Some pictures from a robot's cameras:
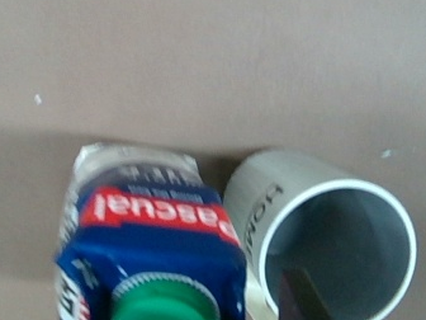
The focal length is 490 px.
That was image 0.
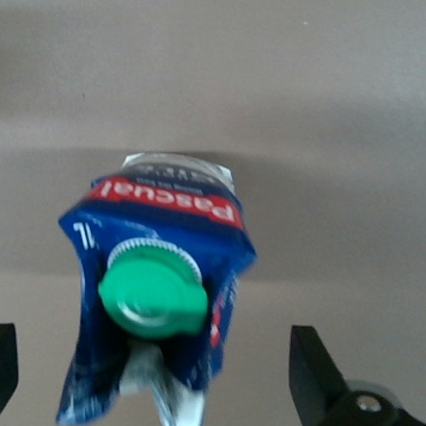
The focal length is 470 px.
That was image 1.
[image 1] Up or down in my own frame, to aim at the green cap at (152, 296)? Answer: In the picture, up.
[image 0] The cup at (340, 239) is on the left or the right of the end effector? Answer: Right, I think.
